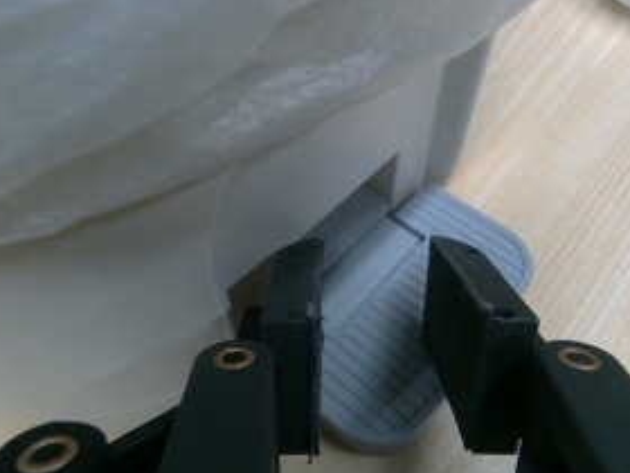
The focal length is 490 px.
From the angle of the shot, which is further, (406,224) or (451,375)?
(406,224)

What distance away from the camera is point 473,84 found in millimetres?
102

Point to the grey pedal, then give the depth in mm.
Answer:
(397,325), 99 mm

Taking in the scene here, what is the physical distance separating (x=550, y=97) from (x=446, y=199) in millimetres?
85

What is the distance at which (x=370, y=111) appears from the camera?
3.15 inches

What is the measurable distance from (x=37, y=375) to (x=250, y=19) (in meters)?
0.058

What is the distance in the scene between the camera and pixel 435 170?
12.3cm

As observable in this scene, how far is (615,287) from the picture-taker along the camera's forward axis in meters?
0.125

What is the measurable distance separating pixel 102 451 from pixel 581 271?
0.401ft

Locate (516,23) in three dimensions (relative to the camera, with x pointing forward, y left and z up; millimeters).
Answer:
(206, -86, 91)

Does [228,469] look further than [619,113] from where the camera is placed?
No

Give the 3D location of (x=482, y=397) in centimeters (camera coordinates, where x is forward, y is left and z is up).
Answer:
(7.1, -2.5, -2.4)

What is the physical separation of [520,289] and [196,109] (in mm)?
88

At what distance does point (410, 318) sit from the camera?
0.328 ft

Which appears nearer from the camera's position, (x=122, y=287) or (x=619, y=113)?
(x=122, y=287)

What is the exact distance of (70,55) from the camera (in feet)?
0.104

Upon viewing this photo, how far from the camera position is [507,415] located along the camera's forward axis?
2.79 inches

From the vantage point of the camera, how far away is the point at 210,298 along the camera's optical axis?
0.069 m
